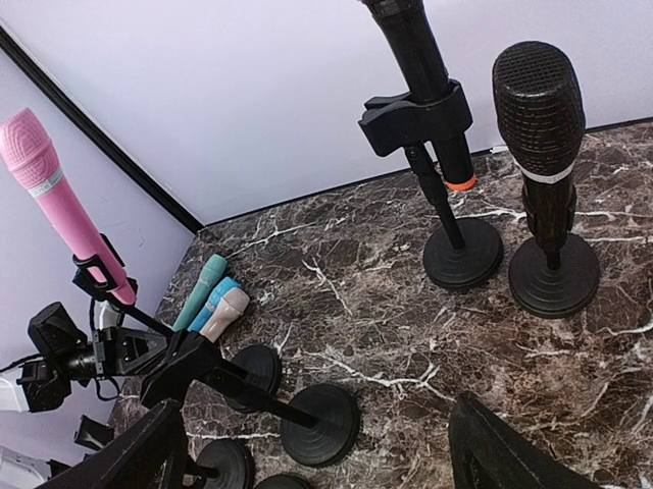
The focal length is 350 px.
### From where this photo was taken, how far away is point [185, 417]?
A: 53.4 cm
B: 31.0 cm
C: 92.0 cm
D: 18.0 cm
A

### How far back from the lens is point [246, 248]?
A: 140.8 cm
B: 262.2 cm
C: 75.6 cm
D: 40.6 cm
C

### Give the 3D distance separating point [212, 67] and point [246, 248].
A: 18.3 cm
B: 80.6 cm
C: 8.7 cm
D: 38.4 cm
D

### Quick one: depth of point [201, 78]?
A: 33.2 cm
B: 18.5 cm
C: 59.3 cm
C

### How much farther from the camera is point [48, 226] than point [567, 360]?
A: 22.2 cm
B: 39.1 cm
B

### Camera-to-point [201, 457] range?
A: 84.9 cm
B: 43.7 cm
B

